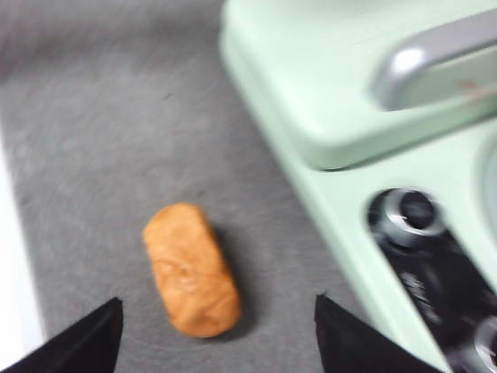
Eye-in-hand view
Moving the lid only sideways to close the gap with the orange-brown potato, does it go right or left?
Left.
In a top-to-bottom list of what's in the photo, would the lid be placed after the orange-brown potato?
No.
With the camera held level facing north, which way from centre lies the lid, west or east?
East.
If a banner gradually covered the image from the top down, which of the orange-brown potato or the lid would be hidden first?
The lid.
